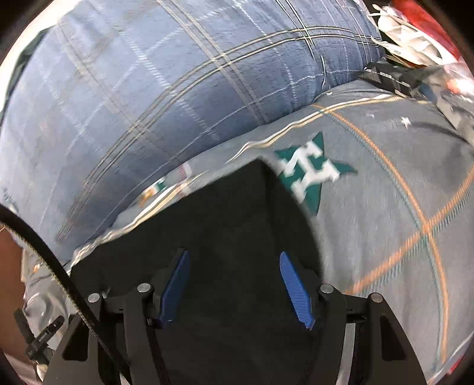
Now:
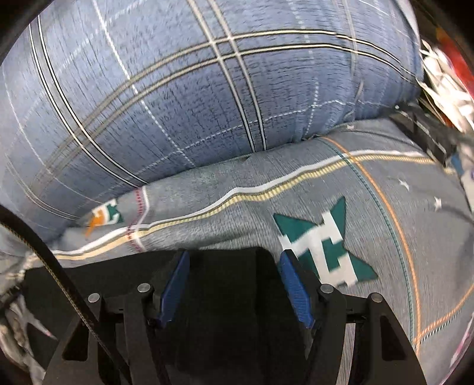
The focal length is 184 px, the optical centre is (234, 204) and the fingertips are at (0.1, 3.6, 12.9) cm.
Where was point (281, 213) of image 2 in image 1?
[279, 150]
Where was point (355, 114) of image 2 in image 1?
[329, 82]
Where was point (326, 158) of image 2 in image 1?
[308, 115]
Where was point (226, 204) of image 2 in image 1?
[242, 152]
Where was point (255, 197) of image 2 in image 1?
[262, 145]
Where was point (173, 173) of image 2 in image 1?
[206, 148]
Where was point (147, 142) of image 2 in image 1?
[185, 127]
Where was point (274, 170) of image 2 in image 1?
[274, 129]
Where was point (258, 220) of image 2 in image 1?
[264, 156]
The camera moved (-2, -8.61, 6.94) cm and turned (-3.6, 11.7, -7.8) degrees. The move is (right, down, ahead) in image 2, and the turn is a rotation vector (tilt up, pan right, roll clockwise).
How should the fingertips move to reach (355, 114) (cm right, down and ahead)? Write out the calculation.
In image 1: (329, 82)
Lens distortion: too large to triangulate
Depth ~ 18.7 cm
Right of the camera ~ 16.7 cm
Down from the camera ~ -12.3 cm
From the fingertips = (right, down, depth) - fingertips = (16.7, -12.3, 18.7) - (0.1, 3.6, 12.9) = (16.6, -15.9, 5.8) cm
Between the fingers? no
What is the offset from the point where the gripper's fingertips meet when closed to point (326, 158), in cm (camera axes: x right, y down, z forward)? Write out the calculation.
In image 1: (308, 115)
Lens distortion: too large to triangulate
Depth ~ 17.4 cm
Right of the camera ~ 9.9 cm
Down from the camera ~ -4.8 cm
From the fingertips = (right, down, depth) - fingertips = (9.9, -4.8, 17.4) - (0.1, 3.6, 12.9) = (9.8, -8.4, 4.5) cm
Between the fingers? no
